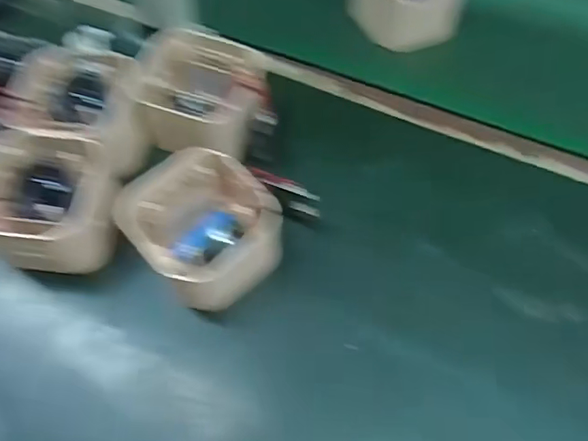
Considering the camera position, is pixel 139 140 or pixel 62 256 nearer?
pixel 62 256

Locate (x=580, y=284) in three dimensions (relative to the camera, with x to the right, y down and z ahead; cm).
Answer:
(21.2, 4.7, 39.7)

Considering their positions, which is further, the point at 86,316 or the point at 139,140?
the point at 139,140

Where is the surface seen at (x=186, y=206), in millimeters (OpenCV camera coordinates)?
(-80, -10, 401)

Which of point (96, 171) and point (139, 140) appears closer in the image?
point (96, 171)

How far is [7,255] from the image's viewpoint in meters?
0.407

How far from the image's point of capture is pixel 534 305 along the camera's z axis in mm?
389

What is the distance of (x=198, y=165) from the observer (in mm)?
396

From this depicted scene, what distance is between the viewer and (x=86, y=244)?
15.47 inches

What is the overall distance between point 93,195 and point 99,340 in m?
0.107

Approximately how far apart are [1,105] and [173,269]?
0.201m

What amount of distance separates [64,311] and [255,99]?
0.220 metres

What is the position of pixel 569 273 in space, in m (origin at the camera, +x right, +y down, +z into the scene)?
(0.205, 0.039, 0.399)

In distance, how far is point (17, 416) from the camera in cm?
36.4

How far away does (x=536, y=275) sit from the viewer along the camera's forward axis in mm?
398

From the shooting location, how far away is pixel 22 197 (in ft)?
1.347

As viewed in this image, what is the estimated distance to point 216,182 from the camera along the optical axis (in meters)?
0.404

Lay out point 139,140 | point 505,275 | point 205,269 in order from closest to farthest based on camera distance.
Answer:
point 205,269 → point 505,275 → point 139,140

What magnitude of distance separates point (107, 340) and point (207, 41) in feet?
0.842

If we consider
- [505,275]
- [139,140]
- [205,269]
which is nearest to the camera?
[205,269]

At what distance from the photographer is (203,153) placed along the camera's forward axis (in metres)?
0.396

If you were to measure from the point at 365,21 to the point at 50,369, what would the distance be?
1.384 ft

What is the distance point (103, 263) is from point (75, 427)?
119 mm
